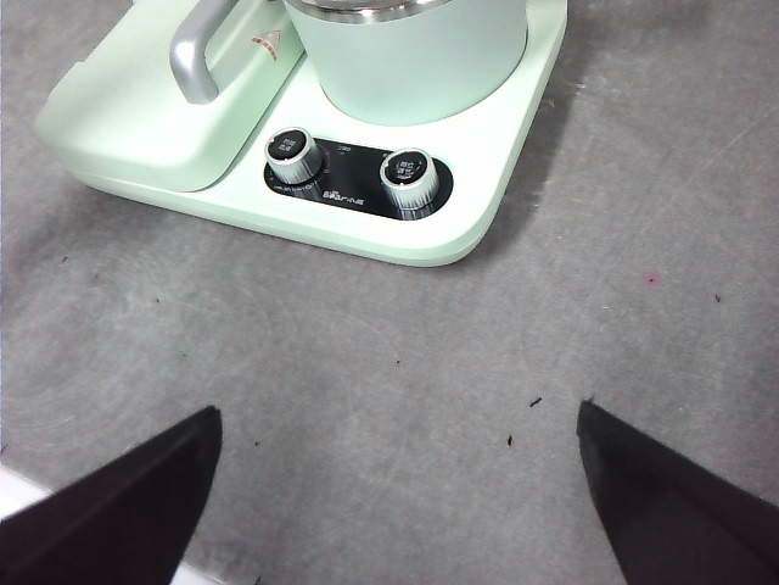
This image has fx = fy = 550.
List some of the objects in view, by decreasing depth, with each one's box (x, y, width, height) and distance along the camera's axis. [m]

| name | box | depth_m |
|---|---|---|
| light green electric cooker | [37, 0, 530, 266] | 0.375 |
| light green pot | [285, 0, 242, 126] | 0.329 |

